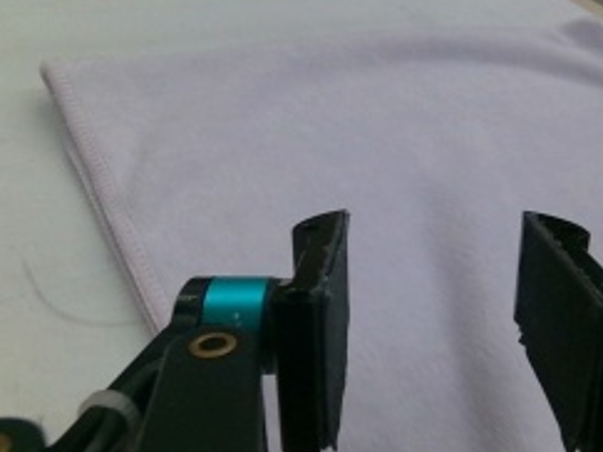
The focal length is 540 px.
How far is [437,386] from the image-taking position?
167 millimetres

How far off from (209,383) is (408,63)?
0.970 ft

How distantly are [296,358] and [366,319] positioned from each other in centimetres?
10.9

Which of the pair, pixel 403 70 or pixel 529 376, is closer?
pixel 529 376

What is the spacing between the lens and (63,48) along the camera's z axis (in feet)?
0.916

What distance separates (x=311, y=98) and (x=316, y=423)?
222 mm

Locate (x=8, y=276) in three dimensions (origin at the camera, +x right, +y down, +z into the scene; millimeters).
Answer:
(-89, 16, 180)

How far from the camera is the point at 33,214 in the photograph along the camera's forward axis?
0.199 m

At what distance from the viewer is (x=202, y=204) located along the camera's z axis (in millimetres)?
213

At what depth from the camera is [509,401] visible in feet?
0.542

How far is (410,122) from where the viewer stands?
0.276 meters

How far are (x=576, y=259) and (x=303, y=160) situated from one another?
0.559 feet

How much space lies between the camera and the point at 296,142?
24.9 centimetres

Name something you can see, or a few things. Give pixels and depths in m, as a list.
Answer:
- towel (415, 120): 0.279 m

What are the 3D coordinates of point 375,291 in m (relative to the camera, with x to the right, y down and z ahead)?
(0.027, 0.024, 0.192)

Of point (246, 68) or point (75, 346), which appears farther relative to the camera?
point (246, 68)

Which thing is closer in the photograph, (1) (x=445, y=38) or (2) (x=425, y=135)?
(2) (x=425, y=135)

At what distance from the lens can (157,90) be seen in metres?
0.264
